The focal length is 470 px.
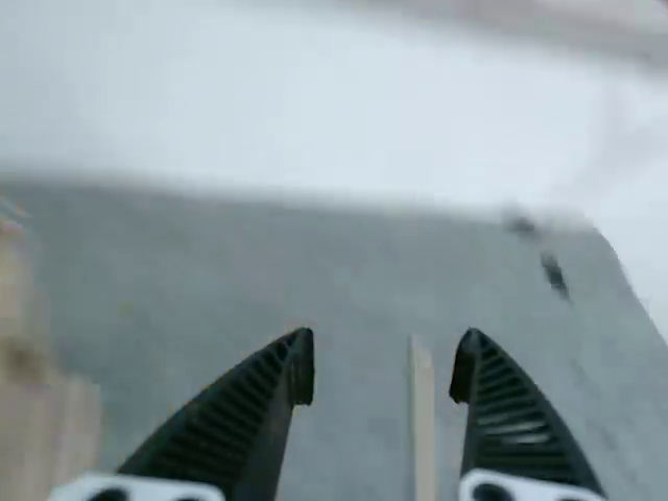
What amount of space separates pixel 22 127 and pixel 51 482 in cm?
30.2

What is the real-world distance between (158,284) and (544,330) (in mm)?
347

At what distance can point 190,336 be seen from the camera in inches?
13.98

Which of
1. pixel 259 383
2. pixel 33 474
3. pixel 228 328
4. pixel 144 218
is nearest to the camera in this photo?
pixel 259 383

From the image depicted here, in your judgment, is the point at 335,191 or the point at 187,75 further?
the point at 335,191

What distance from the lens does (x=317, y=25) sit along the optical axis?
0.38m

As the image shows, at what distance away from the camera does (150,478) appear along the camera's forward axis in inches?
2.97

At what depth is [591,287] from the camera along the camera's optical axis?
501mm

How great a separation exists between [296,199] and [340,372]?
193 mm

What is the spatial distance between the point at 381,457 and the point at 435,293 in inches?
6.50

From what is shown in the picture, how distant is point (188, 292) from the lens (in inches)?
14.98

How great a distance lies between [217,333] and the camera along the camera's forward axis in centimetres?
36.2

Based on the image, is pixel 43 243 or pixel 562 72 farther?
pixel 562 72

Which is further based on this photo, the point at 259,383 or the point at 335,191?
the point at 335,191

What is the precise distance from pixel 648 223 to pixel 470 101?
1.176 feet

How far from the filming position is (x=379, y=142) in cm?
47.2

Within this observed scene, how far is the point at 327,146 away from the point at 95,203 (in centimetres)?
21.9

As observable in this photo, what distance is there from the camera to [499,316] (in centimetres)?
44.3

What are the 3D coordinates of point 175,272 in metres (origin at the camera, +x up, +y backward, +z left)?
(-0.018, -0.391, 0.141)

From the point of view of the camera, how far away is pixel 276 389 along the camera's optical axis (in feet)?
0.33

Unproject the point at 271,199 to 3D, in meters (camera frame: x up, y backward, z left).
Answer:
(0.052, -0.475, 0.075)

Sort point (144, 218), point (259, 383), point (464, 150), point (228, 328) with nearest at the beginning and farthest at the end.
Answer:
point (259, 383)
point (228, 328)
point (144, 218)
point (464, 150)

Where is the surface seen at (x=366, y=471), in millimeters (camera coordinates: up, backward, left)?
(-150, -321, -14)
